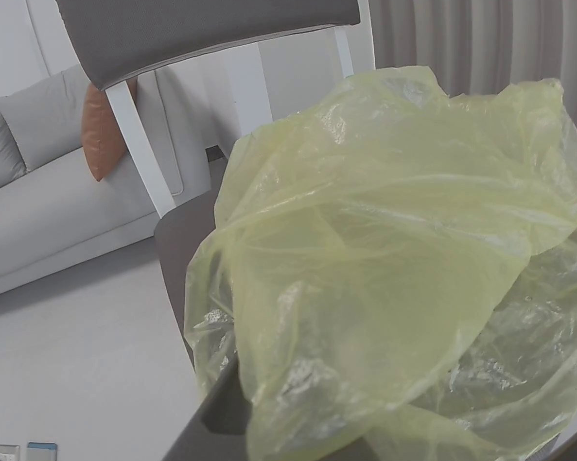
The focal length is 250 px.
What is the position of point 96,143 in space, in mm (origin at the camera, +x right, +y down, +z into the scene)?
(-478, -211, 498)

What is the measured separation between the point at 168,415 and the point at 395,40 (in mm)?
2137

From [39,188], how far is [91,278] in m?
0.41

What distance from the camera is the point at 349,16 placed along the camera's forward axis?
0.961 ft

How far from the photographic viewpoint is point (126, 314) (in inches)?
27.55

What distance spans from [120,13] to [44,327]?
1052 mm

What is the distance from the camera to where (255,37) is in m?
0.25

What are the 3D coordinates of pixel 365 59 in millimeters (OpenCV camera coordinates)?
(569, -1178, 1505)

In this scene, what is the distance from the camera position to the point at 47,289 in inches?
31.50

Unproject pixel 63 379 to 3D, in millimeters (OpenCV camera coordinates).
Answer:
(-642, 462, 515)

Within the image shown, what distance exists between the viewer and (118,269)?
86.4 cm

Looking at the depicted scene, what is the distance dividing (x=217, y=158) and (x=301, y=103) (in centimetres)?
64.4

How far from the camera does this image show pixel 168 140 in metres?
0.62

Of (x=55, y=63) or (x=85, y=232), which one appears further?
(x=55, y=63)

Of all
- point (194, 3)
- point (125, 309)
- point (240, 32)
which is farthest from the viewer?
point (125, 309)

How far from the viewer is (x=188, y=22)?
0.20 metres

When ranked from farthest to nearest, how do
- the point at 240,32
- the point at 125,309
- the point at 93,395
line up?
1. the point at 125,309
2. the point at 93,395
3. the point at 240,32

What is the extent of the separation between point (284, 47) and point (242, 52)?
2.593ft

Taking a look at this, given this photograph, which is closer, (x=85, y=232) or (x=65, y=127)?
(x=85, y=232)

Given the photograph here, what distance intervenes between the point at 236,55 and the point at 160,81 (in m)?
0.24

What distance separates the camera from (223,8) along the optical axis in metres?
0.21

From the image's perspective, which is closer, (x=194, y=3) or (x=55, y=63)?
(x=194, y=3)

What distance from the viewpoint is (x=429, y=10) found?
101.4 centimetres
